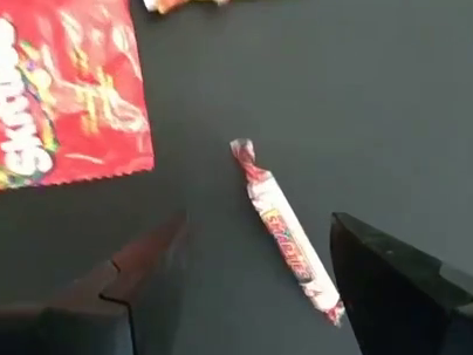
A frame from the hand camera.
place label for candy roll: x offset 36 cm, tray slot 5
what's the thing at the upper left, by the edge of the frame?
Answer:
a bag of Skittles
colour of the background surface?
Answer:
dark grey
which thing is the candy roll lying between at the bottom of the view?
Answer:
The candy roll is lying between the two dark gripper fingers.
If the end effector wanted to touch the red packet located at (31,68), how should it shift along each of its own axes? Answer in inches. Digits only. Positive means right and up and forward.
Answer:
-3.4, 1.5, 2.0
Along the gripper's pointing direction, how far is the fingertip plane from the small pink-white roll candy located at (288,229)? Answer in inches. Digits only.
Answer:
1.4
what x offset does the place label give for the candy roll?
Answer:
The label gives an x offset of 36 cm.
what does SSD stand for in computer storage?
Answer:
solid-state drive
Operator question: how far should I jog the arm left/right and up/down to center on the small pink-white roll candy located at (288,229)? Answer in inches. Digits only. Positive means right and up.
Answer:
0.5, -0.9
